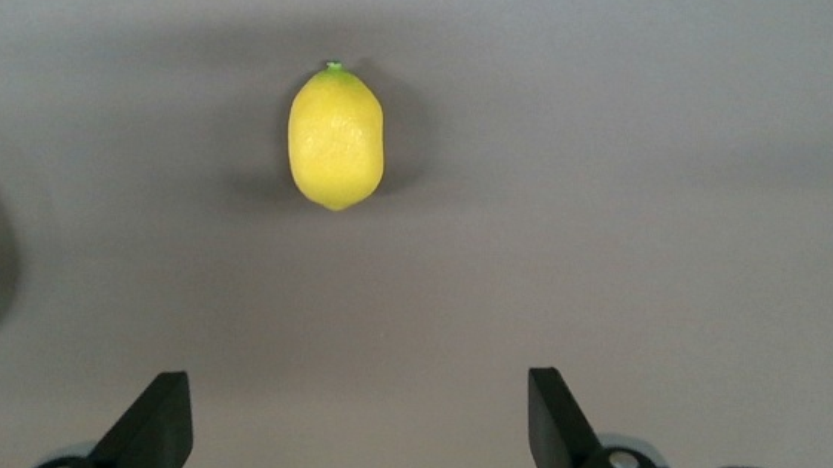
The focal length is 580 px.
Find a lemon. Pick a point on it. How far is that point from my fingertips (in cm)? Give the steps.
Where the fingertips would meet: at (360, 376), depth ≈ 16.4 cm
Lemon: at (337, 153), depth ≈ 34.1 cm
Ahead = object depth − fingertip depth = 34.1 − 16.4 = 17.7 cm
Right of the fingertips ≈ -2.5 cm
Down from the fingertips ≈ -6.8 cm
Distance = √(ahead² + right² + down²) = √(17.7² + (-2.5)² + (-6.8)²) = 19.1 cm
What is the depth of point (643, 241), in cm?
41.3
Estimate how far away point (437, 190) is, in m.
0.406
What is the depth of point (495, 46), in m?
0.372
